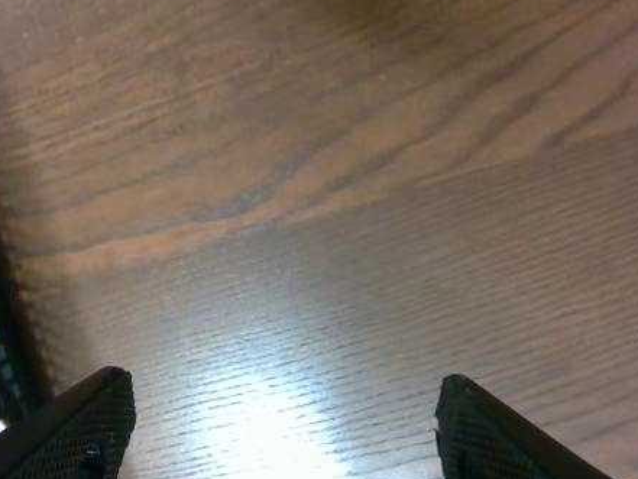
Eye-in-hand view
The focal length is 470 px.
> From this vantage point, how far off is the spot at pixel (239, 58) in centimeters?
25.1
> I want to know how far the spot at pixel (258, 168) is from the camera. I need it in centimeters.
25.7
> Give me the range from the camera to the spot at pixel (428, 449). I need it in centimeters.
27.1
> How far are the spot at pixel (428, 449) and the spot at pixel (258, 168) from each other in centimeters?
18.5
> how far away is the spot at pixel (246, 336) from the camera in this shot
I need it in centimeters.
26.9
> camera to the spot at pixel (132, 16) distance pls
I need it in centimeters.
25.0
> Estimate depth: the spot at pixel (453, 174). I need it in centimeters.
25.3
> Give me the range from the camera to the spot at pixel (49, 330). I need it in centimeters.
27.4
